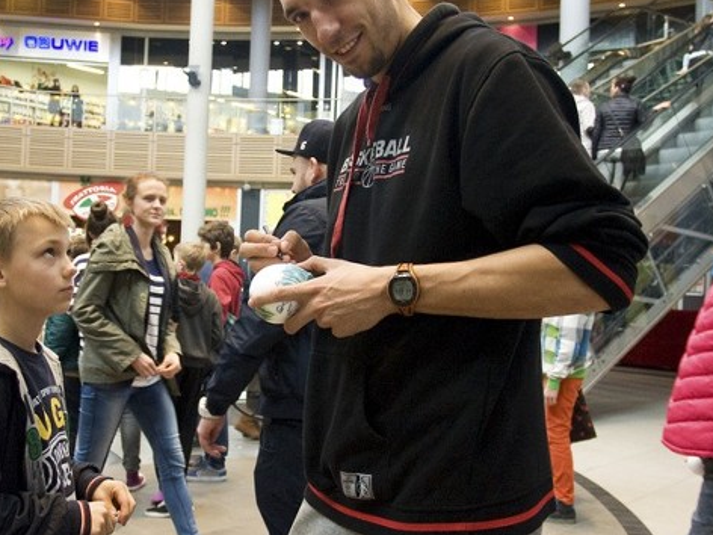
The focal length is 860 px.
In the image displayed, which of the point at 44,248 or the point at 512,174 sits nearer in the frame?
the point at 512,174

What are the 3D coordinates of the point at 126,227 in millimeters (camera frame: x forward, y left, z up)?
(4372, 1185, 205)

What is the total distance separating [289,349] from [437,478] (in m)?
1.50

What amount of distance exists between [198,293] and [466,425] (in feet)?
12.7

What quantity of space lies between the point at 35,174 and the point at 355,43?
20265 millimetres

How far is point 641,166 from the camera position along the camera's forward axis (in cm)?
947

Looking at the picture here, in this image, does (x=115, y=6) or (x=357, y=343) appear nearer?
(x=357, y=343)

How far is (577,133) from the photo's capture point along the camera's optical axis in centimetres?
127

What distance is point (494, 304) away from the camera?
119cm

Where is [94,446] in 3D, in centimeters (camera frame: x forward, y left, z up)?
(412, 129, -88)

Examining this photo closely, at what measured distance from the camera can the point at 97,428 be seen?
13.5ft

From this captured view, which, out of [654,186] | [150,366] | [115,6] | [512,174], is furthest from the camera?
[115,6]

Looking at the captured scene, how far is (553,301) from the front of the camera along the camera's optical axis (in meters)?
1.20

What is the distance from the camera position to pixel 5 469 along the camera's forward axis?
1.70m

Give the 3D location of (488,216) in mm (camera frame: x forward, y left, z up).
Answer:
(1218, -182, 69)

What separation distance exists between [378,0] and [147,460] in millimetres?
5314

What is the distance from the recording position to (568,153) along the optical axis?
1181 millimetres

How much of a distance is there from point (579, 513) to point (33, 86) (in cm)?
2140

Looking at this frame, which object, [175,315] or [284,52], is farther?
[284,52]

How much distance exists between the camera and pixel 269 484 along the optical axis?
270 centimetres

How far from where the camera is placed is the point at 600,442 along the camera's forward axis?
7.94 metres

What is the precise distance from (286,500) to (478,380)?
1584 mm

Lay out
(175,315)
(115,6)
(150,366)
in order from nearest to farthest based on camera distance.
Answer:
(150,366), (175,315), (115,6)
